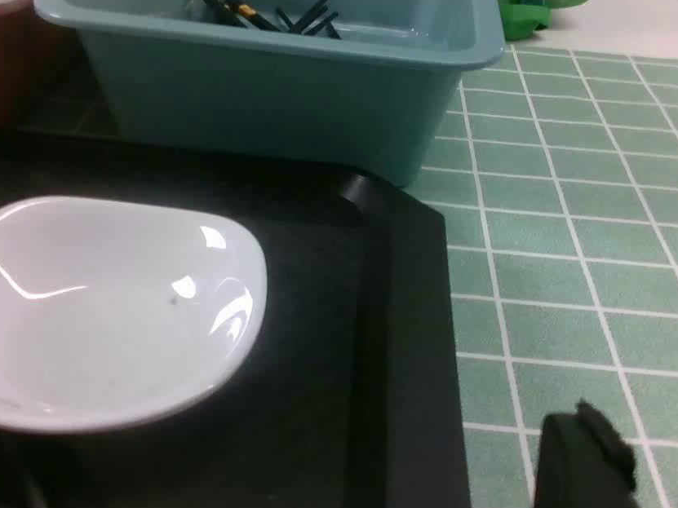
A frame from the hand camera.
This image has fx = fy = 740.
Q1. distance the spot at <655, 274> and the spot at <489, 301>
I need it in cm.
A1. 9.8 centimeters

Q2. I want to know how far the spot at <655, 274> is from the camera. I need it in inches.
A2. 15.3 inches

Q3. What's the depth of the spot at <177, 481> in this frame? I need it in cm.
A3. 26.9 centimeters

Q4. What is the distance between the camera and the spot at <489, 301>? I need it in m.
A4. 0.363 meters

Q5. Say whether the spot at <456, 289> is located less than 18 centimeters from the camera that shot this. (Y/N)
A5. N

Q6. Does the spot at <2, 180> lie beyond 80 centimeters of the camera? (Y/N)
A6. N

